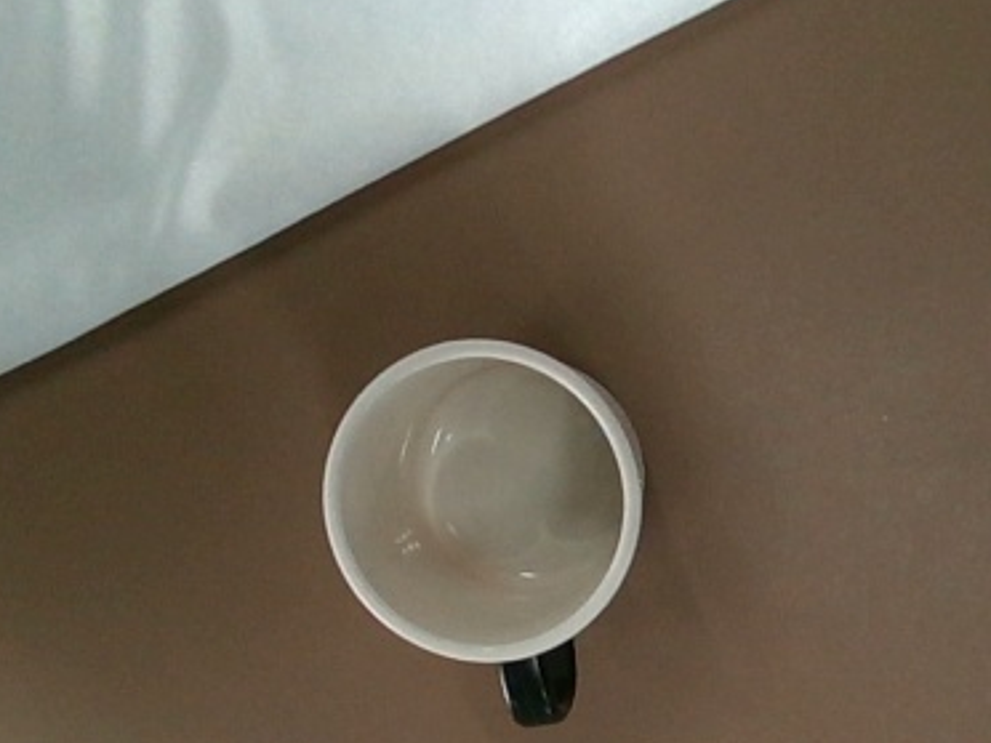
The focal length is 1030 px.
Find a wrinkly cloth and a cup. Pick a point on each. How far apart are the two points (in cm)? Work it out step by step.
Wrinkly cloth: at (51, 97), depth ≈ 38.0 cm
Cup: at (483, 483), depth ≈ 38.5 cm
Offset across the image ≈ 21.5 cm
Depth offset = 38.5 - 38.0 = 0.5 cm
Total distance = sqrt(offset across the image^2 + depth offset^2) = sqrt(21.5^2 + 0.5^2) = 21.5 cm
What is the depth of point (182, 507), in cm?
39.8
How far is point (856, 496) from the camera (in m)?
0.37
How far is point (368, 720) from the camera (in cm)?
40.3
